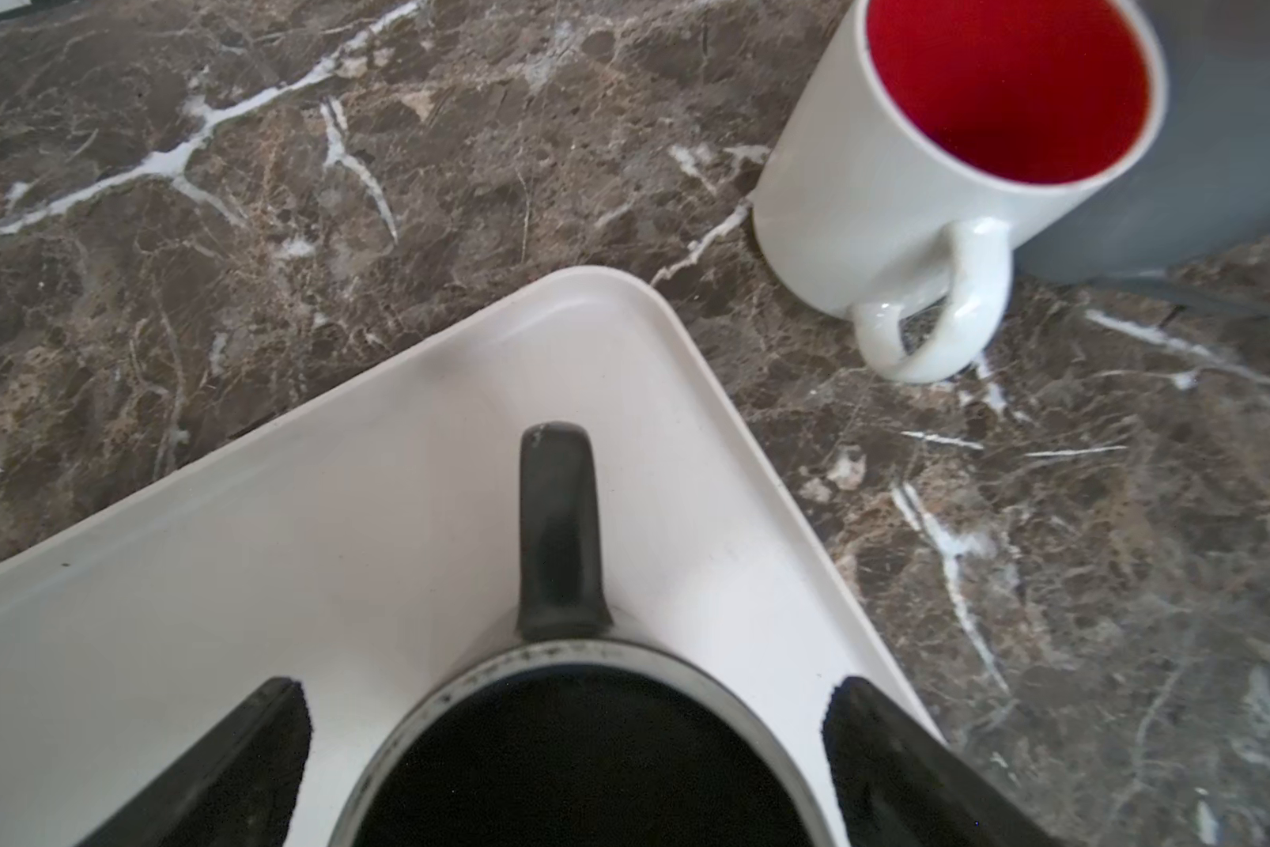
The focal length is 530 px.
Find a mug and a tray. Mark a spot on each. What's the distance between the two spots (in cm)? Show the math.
Mug: at (985, 100), depth ≈ 17.9 cm
Tray: at (321, 555), depth ≈ 17.8 cm
Offset in the image plane ≈ 26.6 cm
Depth offset = 17.9 − 17.8 = 0.1 cm
Distance = √(offset in the image plane² + depth offset²) = √(26.6² + 0.1²) = 26.6 cm
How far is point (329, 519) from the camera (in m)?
0.181
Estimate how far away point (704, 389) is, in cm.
18.9
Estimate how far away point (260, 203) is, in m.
0.215
